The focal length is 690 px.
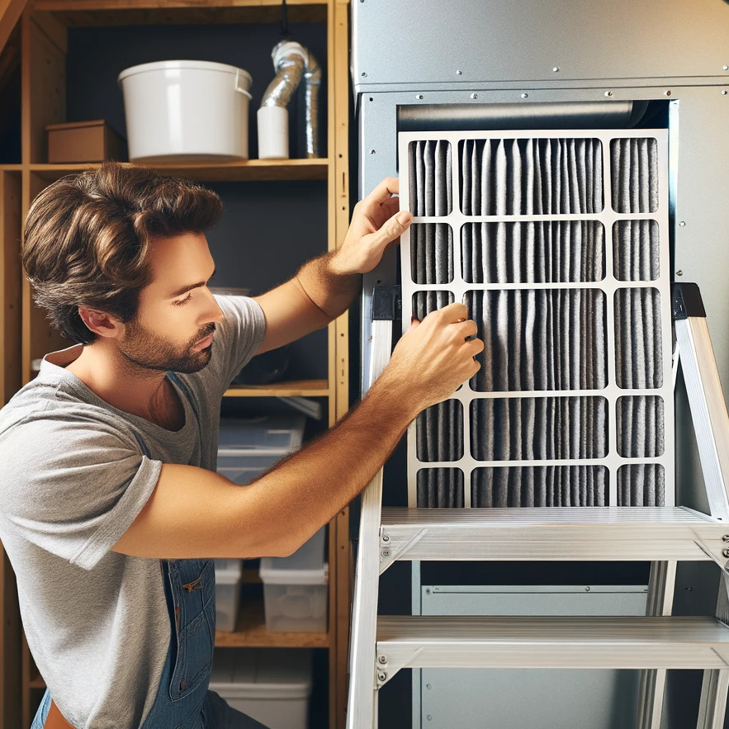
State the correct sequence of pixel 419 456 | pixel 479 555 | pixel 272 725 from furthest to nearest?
pixel 272 725 → pixel 419 456 → pixel 479 555

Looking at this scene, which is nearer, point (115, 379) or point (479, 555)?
point (479, 555)

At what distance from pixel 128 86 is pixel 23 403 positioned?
3.57 feet

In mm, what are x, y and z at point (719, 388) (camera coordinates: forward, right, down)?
(1020, 521, 35)

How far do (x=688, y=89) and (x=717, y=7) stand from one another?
14cm

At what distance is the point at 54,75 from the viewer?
2017 millimetres

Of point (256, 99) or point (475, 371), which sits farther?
point (256, 99)

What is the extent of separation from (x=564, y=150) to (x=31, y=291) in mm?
1426

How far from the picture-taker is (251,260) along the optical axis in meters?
2.15

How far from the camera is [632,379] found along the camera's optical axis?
1.12 metres

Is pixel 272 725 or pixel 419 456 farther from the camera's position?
pixel 272 725

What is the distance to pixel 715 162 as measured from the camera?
3.71 feet

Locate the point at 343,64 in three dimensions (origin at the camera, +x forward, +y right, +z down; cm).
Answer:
(179, -5, -78)

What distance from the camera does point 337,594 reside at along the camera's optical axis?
1.84m

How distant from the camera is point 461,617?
1022 millimetres

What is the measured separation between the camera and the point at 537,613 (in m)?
1.35

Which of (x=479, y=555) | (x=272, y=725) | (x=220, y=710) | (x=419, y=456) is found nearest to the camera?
(x=479, y=555)

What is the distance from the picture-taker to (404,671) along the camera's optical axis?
4.43 ft

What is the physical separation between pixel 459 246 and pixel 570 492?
44 centimetres

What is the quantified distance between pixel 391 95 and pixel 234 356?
0.62m

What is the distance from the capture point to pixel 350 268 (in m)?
1.21

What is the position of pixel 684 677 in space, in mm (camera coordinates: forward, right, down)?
(1257, 573, 561)

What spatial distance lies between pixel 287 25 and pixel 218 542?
165cm
